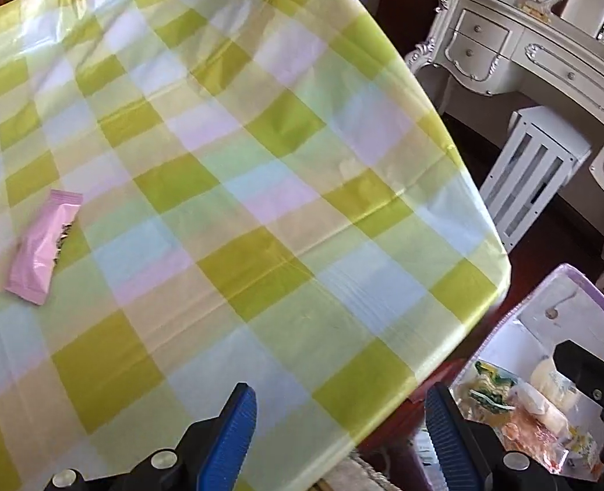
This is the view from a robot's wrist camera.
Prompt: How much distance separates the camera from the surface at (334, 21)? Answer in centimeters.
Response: ~29.2 centimeters

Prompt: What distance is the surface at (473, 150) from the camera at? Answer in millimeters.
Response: ~1670 millimeters

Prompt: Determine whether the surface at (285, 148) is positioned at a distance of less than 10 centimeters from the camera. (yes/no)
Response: No

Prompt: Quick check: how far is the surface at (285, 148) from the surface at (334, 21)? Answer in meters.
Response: ~0.135 meters

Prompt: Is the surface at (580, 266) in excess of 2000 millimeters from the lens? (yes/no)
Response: No

